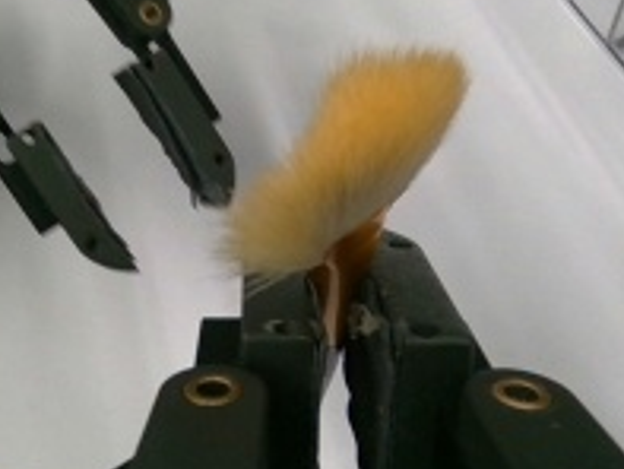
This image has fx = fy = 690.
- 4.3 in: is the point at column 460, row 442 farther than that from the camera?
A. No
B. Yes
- A.
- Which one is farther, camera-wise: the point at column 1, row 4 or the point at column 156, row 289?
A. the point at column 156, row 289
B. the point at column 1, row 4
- B.
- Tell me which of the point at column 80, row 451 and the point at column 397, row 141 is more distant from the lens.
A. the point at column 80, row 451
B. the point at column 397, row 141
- A.
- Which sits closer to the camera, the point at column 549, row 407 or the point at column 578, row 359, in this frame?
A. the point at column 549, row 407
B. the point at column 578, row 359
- A.
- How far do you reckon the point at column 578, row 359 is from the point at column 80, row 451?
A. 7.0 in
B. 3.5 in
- A.
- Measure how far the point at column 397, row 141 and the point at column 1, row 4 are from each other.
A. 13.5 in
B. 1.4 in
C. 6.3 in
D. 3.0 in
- A.
